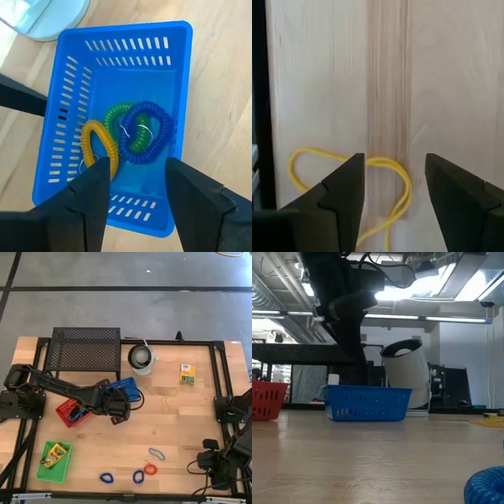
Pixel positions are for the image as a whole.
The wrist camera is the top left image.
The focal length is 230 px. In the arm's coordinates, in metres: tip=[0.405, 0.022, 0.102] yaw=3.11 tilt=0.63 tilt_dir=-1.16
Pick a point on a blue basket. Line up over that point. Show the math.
Blue basket: pixel (121, 77)
Spot straight below the gripper: (162, 172)
Error right in the picture ≈ -0.036 m
Error up in the picture ≈ 0.097 m
Picture right, in the arm's axes = (cos(yaw), sin(yaw)) = (cos(3.11), sin(3.11)) = (-1.000, 0.032)
Picture up, in the arm's axes = (-sin(yaw), cos(yaw)) = (-0.032, -1.000)
Move = error right × picture right + error up × picture up = -0.036 × (-1.000, 0.032) + 0.097 × (-0.032, -1.000) = (0.033, -0.098) m
New position = tip + move = (0.405, 0.022) + (0.033, -0.098) = (0.438, -0.076) m
Distance to move = √(0.033² + (-0.098)²) = 0.103 m
Lined up before the move (within 0.02 m)? 0.103 ≥ 0.02, so no
